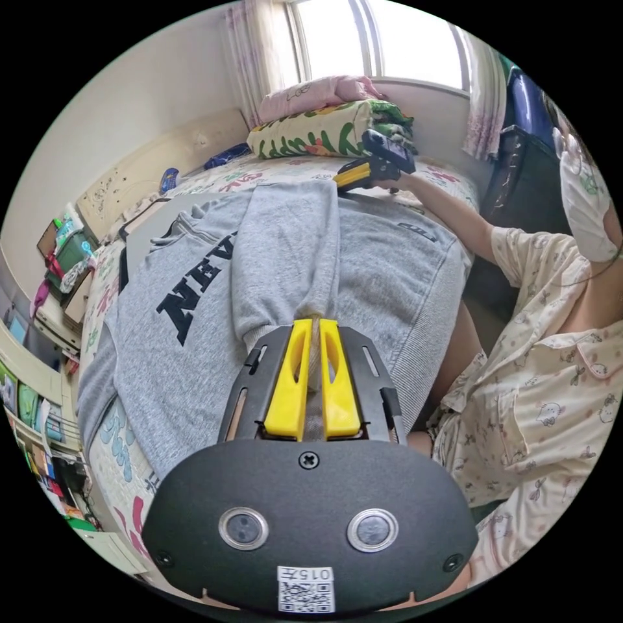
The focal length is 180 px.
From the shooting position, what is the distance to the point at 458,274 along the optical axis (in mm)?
341

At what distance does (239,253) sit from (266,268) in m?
0.103

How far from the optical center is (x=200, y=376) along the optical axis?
274 mm

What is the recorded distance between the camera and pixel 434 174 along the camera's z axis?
760 millimetres

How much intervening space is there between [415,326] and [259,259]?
34.9 centimetres

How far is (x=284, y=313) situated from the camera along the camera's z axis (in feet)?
1.038

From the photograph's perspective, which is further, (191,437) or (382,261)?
(382,261)

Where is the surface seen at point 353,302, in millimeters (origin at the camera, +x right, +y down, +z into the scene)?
(66, -28, 313)

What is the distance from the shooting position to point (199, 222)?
581 millimetres

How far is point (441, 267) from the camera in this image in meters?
0.330

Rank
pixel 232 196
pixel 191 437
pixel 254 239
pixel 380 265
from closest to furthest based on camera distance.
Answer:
pixel 191 437, pixel 380 265, pixel 254 239, pixel 232 196

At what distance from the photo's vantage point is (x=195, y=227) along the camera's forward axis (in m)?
0.563

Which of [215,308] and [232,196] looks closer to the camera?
[215,308]

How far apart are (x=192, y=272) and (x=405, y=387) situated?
54.1cm

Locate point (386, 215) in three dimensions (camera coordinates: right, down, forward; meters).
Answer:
(0.205, -0.296, 0.455)

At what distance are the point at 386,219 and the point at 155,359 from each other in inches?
26.74

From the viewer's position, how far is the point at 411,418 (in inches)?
8.77

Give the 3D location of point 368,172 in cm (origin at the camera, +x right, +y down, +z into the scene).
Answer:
(16.4, -44.7, 44.0)

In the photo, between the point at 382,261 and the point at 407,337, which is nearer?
the point at 407,337

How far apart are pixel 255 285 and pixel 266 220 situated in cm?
24.9

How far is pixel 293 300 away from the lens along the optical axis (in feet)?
1.078

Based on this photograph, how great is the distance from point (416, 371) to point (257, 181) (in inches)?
44.01

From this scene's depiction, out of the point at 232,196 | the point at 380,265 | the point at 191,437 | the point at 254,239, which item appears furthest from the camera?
the point at 232,196
